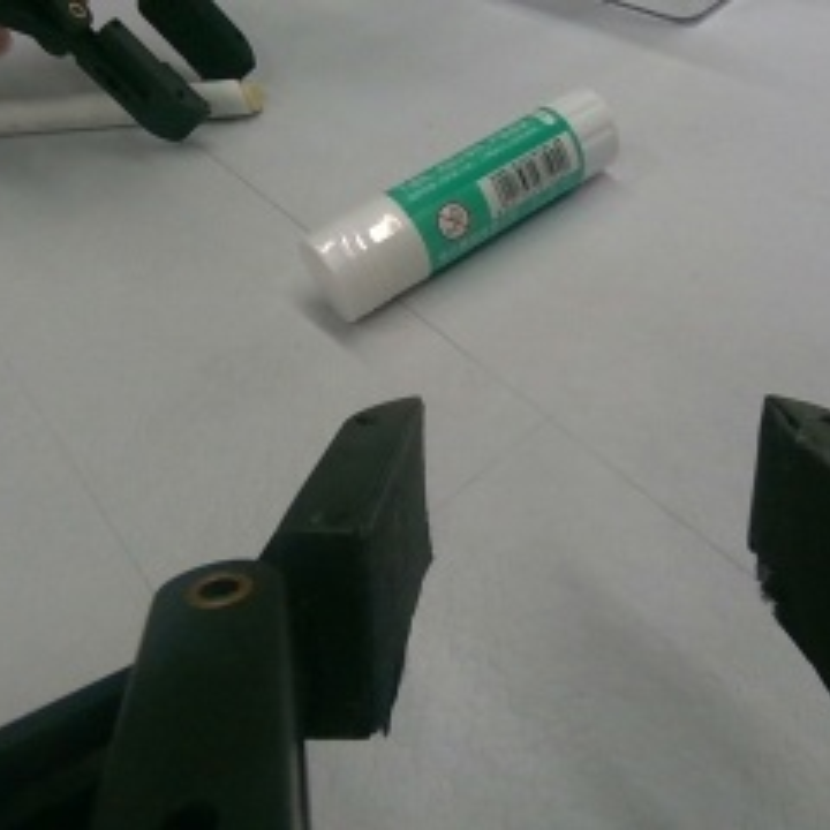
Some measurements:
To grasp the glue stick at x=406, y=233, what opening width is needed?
2.3 centimeters.

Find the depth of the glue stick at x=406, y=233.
19.6 centimeters.

